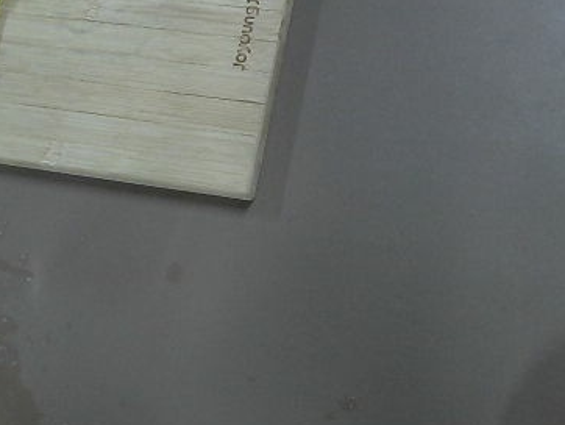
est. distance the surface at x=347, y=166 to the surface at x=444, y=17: 12.2 cm.
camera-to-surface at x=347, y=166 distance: 48.0 cm.
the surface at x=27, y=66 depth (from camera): 53.3 cm.
